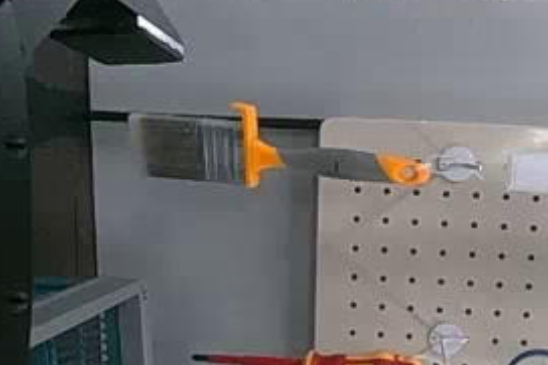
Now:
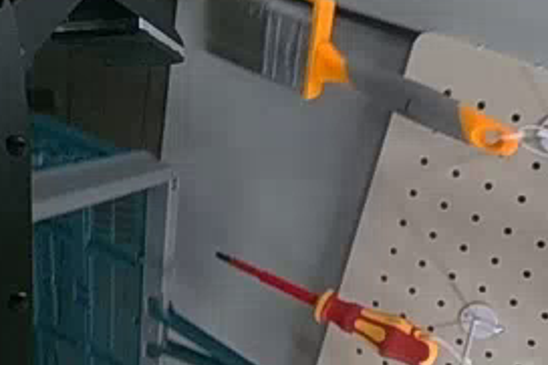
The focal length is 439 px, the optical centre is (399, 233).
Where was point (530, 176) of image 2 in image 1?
[445, 203]
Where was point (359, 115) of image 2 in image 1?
[288, 200]
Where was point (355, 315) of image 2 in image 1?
[341, 363]
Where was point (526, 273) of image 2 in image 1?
[470, 282]
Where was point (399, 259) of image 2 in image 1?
[361, 310]
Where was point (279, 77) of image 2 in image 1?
[221, 177]
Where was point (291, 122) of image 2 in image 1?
[227, 224]
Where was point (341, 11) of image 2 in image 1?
hidden
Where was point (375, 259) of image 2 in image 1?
[340, 318]
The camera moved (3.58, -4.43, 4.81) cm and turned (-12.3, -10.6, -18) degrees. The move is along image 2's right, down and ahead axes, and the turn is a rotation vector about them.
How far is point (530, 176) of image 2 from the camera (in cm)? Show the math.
In image 1: (445, 203)
Lens distortion: small
With the camera's turn undone = (445, 203) rotated by (12.3, 10.6, 18) degrees = (555, 134)
Disparity in y = 134 − 176 = -42 px
Pixels from centre = 134 − 233 = -99 px
Depth = (focal length × move down − pixels from centre × move ahead) / disparity = (439 × (-4.43) − (-99) × 4.81) / (-42) = (-1944.77 − (-476.19)) / (-42) = -1468.58 / (-42) = 35.0 cm
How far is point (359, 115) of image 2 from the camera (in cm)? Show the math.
In image 1: (288, 200)
Lens distortion: small
With the camera's turn undone = (288, 200) rotated by (12.3, 10.6, 18) degrees = (398, 84)
Disparity in x = 398 − 359 = 39 px
Pixels from centre = 398 − 399 = -1 px
Depth = (focal length × move right − pixels from centre × move ahead) / disparity = (439 × 3.58 − (-1) × 4.81) / 39 = (1571.62 − (-4.81)) / 39 = 1576.43 / 39 = 40.4 cm
